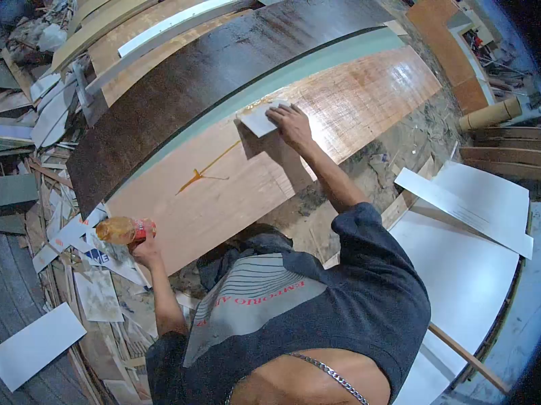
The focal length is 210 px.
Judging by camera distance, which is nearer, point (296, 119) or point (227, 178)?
point (296, 119)

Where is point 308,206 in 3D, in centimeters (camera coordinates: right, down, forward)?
(27.5, 2.6, 150.1)

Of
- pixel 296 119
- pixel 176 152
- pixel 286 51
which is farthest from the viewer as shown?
pixel 286 51

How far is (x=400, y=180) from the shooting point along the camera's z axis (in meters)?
1.524

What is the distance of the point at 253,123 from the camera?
0.514m

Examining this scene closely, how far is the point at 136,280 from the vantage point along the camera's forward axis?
118.2 centimetres

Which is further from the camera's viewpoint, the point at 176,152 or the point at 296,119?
the point at 176,152

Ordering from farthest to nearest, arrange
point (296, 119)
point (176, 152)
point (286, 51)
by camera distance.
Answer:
point (286, 51)
point (176, 152)
point (296, 119)

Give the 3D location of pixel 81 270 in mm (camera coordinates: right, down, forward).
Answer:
(-1472, 547, 1068)

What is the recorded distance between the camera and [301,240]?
1.426 m

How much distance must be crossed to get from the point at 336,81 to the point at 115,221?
0.770m

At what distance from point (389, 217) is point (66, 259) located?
8.903ft

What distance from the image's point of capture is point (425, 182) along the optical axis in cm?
154.7

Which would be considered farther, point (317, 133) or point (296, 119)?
point (317, 133)

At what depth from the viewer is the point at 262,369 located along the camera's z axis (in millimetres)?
157

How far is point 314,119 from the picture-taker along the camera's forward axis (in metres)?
0.587

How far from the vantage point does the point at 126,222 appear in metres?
0.368

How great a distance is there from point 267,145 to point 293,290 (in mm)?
389

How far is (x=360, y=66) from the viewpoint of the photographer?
2.091 ft

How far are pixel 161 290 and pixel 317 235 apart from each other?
1205 millimetres

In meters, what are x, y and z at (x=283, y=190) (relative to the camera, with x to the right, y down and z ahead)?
(0.036, -0.032, 0.562)

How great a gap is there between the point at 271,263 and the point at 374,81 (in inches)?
29.36

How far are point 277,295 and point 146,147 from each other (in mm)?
552
